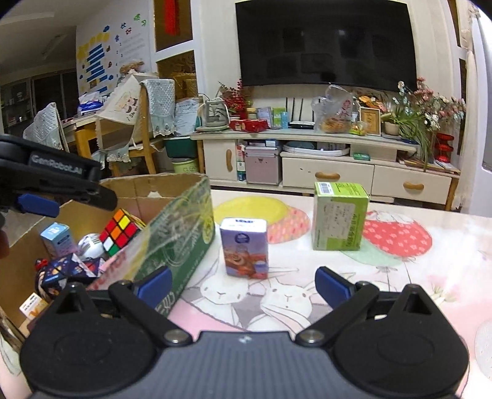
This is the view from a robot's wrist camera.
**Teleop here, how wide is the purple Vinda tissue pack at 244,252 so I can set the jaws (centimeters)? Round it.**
5 cm

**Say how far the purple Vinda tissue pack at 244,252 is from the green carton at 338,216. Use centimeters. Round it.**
12 cm

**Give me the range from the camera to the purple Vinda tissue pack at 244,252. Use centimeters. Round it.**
23 cm

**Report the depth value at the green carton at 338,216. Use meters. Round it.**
0.26 m

